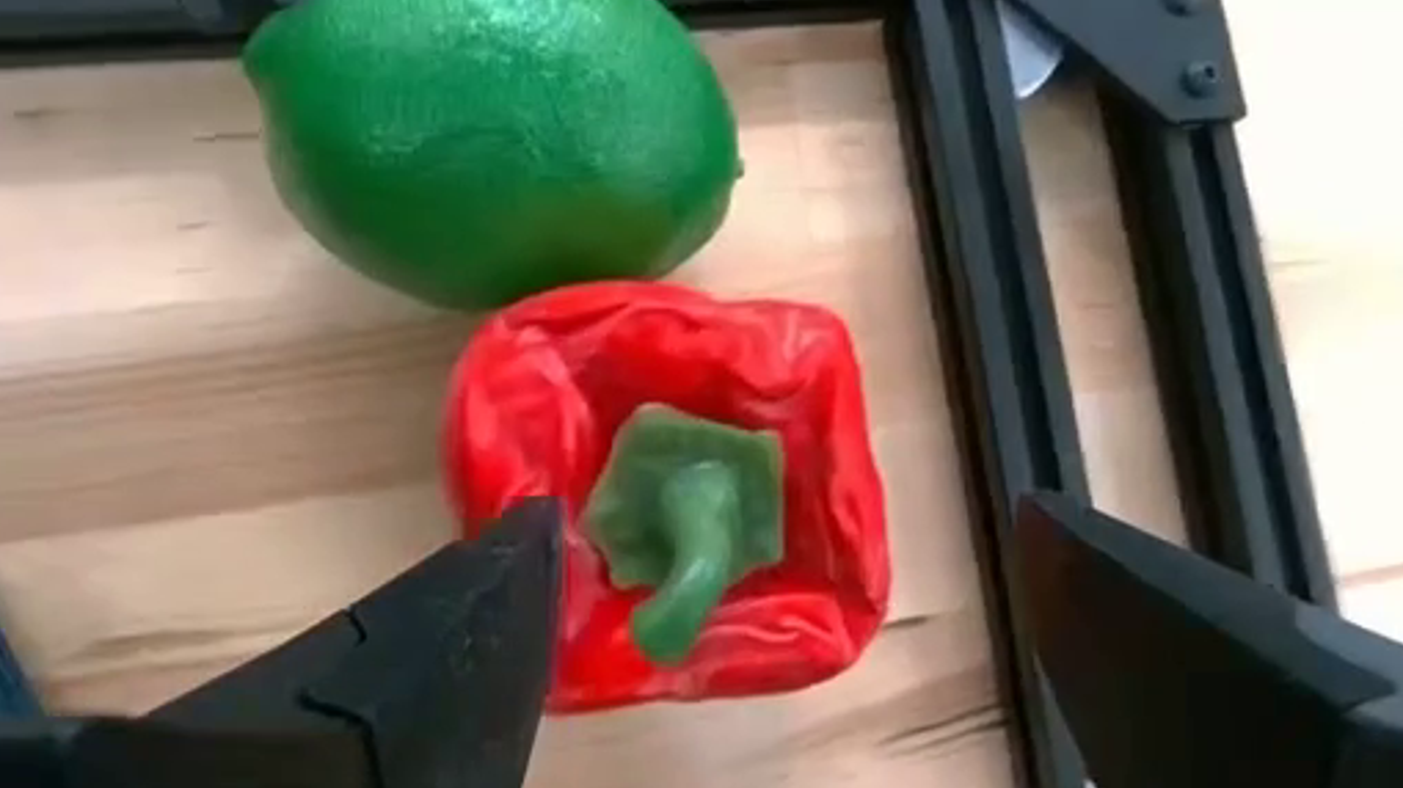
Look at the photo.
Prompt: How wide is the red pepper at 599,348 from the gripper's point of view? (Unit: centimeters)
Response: about 6.3 cm

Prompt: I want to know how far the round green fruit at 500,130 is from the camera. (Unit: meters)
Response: about 0.144 m

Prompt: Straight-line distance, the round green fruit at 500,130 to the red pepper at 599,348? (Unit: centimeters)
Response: about 4.2 cm

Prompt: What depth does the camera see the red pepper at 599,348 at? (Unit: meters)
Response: about 0.132 m

